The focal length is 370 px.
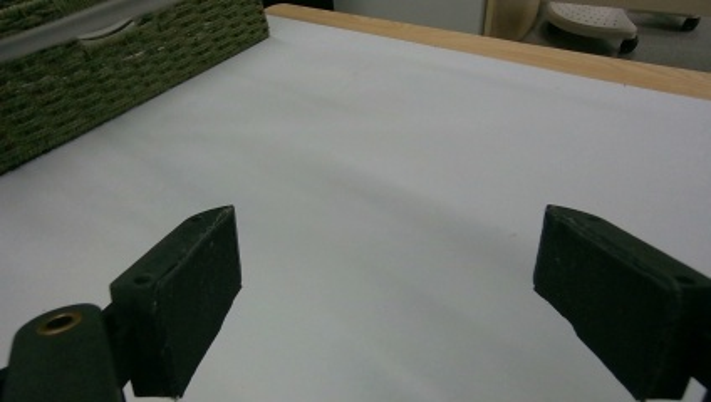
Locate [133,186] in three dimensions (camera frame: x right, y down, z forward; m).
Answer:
(-0.194, -0.014, 0.319)

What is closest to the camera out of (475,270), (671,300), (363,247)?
(671,300)

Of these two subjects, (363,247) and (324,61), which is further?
(324,61)

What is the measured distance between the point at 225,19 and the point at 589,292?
509 millimetres

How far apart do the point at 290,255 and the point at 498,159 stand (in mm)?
176

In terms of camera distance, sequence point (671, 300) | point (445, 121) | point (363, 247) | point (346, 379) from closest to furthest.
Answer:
point (671, 300), point (346, 379), point (363, 247), point (445, 121)

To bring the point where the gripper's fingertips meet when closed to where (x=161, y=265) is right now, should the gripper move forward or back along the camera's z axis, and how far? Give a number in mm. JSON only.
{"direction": "back", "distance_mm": 43}

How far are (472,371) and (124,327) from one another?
0.543ft

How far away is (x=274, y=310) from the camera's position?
218mm

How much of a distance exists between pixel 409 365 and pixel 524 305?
7.2 centimetres

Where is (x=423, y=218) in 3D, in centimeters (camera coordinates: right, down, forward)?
(4.8, 1.1, 25.4)

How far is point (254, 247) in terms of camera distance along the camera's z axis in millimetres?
254

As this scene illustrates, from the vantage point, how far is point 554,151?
28.5 centimetres

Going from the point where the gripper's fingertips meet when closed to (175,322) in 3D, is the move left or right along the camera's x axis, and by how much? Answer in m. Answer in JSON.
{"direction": "left", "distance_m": 0.043}

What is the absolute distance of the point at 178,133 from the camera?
0.37 metres

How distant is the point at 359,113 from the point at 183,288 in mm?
306

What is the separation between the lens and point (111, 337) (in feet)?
0.21

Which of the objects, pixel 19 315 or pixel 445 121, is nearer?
pixel 19 315

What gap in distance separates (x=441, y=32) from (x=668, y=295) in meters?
0.51

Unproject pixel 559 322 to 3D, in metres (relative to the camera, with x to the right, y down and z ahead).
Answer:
(0.109, 0.064, 0.192)

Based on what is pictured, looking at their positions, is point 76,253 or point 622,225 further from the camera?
point 76,253

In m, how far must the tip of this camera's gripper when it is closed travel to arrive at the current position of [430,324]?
0.11

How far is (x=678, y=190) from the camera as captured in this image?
0.801ft

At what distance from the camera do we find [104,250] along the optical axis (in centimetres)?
26.9

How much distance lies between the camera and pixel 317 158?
1.034 feet

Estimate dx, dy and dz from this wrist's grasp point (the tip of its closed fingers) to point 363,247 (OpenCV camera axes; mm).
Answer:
(-3, 22, 130)

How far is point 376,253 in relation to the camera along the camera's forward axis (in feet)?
0.78
